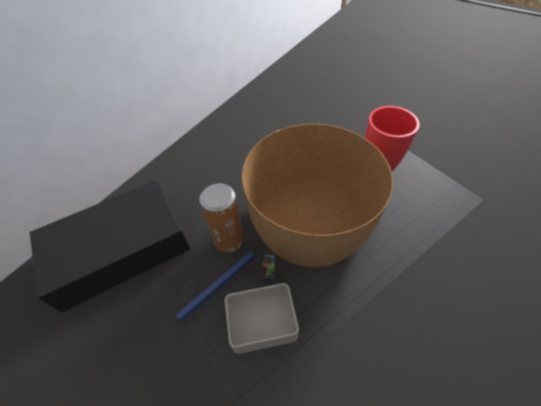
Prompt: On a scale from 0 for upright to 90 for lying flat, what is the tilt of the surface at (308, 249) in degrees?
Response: 3°

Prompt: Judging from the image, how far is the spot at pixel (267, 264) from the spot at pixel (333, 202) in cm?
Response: 20.9 cm

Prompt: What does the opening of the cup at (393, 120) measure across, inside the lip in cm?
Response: 8.0 cm

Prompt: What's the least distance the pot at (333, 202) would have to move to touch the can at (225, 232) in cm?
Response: 1.5 cm

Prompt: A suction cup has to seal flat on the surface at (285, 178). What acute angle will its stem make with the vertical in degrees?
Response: 73°

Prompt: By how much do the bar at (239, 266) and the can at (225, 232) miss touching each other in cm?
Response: 2.4 cm

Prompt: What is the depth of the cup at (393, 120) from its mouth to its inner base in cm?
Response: 12.2 cm

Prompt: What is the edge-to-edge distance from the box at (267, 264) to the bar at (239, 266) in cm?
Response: 3.1 cm

